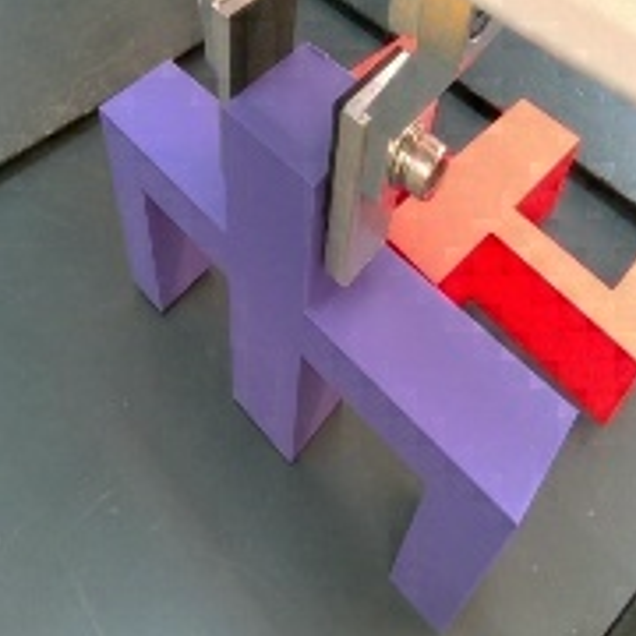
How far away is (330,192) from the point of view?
0.421 feet

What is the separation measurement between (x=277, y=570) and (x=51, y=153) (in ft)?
0.65

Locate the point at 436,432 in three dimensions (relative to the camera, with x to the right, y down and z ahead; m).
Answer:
(0.028, 0.020, 0.135)

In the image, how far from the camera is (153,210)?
196 mm

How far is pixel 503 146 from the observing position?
9.72 inches

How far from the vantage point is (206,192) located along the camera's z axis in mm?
166

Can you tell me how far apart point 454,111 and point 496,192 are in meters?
0.09

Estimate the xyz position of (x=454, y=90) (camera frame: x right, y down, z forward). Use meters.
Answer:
(0.075, -0.096, 0.315)

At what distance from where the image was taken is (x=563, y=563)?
0.19 m

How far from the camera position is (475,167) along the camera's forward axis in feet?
0.78

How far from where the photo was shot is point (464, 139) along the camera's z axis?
11.63 inches

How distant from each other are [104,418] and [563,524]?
167mm

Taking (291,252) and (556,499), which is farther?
(556,499)

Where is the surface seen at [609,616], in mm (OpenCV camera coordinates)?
(92, 71, 185)

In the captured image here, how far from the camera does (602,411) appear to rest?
217 mm

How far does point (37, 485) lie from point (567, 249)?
0.23 metres

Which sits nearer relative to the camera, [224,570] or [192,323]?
[224,570]

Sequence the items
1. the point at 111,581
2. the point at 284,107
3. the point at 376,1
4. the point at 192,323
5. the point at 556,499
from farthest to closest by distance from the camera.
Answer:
the point at 376,1
the point at 192,323
the point at 556,499
the point at 111,581
the point at 284,107

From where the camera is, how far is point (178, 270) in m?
0.22

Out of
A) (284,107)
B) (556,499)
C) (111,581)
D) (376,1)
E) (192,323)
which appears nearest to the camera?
(284,107)

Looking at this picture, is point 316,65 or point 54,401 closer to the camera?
point 316,65

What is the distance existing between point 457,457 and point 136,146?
0.12 metres

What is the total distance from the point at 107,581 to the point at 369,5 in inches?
11.02
